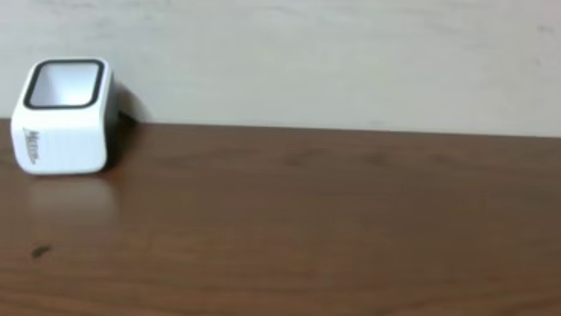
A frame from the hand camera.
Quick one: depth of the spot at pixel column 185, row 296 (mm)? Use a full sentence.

The estimated depth of the spot at pixel column 185, row 296 from the camera is 345mm.

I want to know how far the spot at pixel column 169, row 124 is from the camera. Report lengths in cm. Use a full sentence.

The distance from the camera to the spot at pixel column 169, row 124 is 61.9cm.

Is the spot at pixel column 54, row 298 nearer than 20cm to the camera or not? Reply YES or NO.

NO

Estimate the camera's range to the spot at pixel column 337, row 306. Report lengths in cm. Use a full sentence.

The distance between the lens and the spot at pixel column 337, row 306 is 33.8cm.

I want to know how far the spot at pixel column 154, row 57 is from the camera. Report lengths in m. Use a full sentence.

The spot at pixel column 154, row 57 has a depth from the camera of 0.591m.

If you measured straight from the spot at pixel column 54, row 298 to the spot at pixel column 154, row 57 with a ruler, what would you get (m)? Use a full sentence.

A string stretched from the spot at pixel column 54, row 298 to the spot at pixel column 154, row 57 would measure 0.329m.

